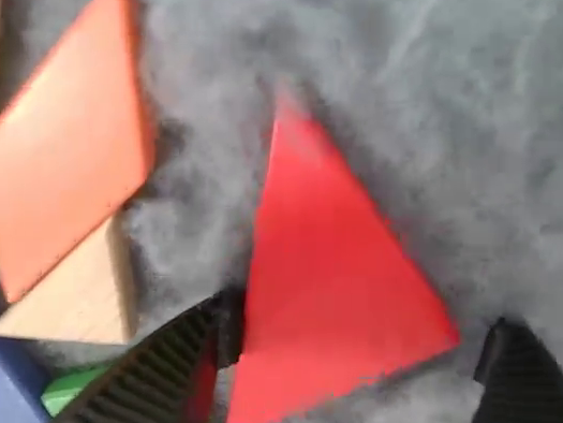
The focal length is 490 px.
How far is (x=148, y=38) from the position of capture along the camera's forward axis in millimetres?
85

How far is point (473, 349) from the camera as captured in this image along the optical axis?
11.7 cm

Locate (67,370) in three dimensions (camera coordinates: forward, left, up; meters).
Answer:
(0.127, 0.057, -0.042)

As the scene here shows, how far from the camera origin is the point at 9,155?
0.090 meters

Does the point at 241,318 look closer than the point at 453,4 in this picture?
No

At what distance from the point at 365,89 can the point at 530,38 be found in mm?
28

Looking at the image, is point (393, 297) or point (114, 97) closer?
point (114, 97)

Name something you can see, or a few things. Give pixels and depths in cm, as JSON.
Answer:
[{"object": "red triangle", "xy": [329, 278], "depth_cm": 10.4}, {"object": "orange parallelogram", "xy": [62, 149], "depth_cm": 8.9}]

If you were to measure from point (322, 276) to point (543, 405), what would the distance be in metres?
0.045

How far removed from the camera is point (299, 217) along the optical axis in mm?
98

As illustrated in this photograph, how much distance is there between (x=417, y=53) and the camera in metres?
0.086

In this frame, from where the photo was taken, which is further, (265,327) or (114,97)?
(265,327)

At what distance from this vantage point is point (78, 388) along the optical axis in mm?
121

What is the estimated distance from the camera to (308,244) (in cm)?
10.0

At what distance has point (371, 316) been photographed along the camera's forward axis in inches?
4.24

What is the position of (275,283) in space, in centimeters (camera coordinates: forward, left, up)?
(10.6, 0.1, -1.6)

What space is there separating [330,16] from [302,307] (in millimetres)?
60

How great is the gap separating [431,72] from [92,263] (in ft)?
0.249
